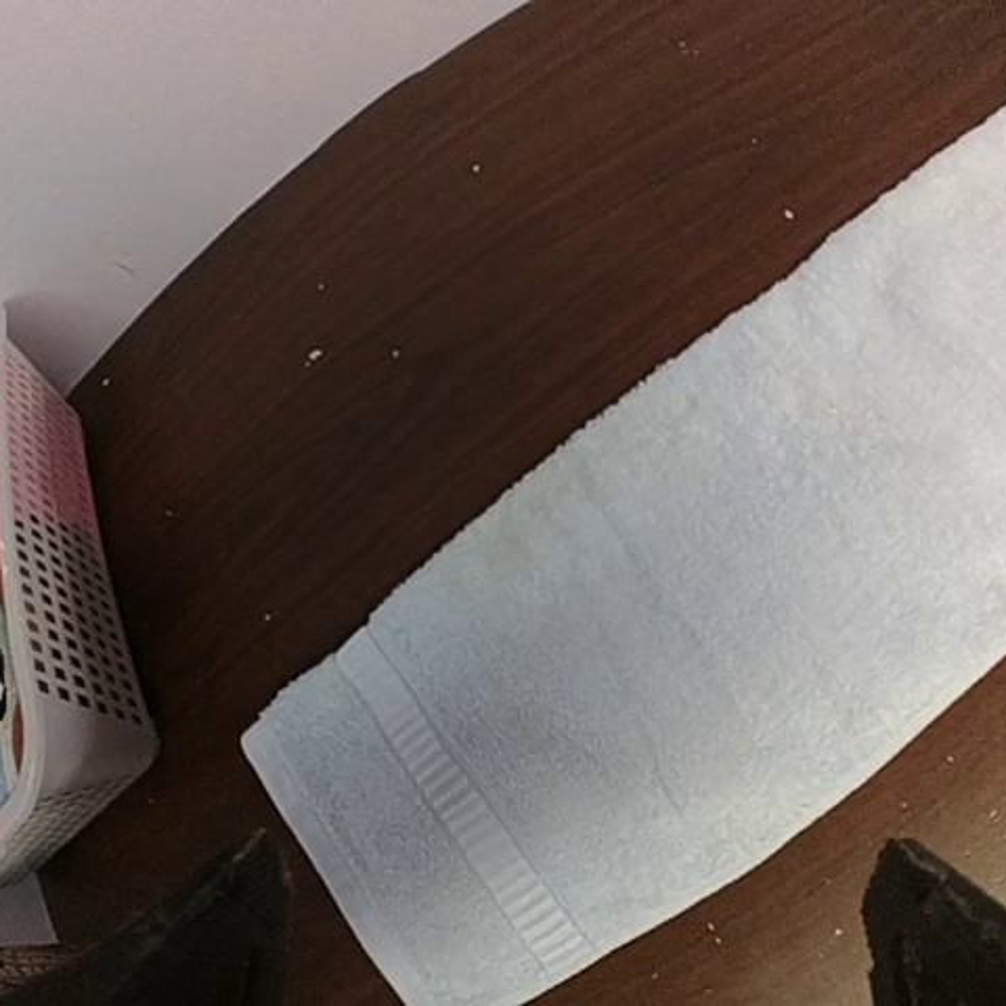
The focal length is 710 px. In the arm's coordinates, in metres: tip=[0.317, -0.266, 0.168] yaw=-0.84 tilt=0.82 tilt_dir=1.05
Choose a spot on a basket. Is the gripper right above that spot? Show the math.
Basket: pixel (93, 742)
Going straight down, the gripper lands at: (711, 819)
Gap right in the image ≈ -0.263 m
Gap up in the image ≈ 0.012 m
Image right, in the arm's axes = (cos(yaw), sin(yaw)) = (cos(-0.84), sin(-0.84)) = (0.667, -0.745)
Image up, in the arm's axes = (-sin(yaw), cos(yaw)) = (0.745, 0.667)
Move = gap right × image right + gap up × image up = -0.263 × (0.667, -0.745) + 0.012 × (0.745, 0.667) = (-0.166, 0.204) m
Goal = tip + move = (0.317, -0.266) + (-0.166, 0.204) = (0.151, -0.062) m
Length of the move = √((-0.166)² + 0.204²) = 0.263 m
Lined up (within 0.02 m)? 0.263 ≥ 0.02, so no
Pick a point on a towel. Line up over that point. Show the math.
Towel: pixel (703, 623)
Going straight down, the gripper lands at: (711, 819)
Gap right in the image ≈ -0.001 m
Gap up in the image ≈ 0.069 m
Image right, in the arm's axes = (cos(yaw), sin(yaw)) = (cos(-0.84), sin(-0.84)) = (0.667, -0.745)
Image up, in the arm's axes = (-sin(yaw), cos(yaw)) = (0.745, 0.667)
Move = gap right × image right + gap up × image up = -0.001 × (0.667, -0.745) + 0.069 × (0.745, 0.667) = (0.051, 0.047) m
Goal = tip + move = (0.317, -0.266) + (0.051, 0.047) = (0.368, -0.219) m
Length of the move = √(0.051² + 0.047²) = 0.069 m
Lined up to begin with (within 0.02 m)? 0.069 ≥ 0.02, so no
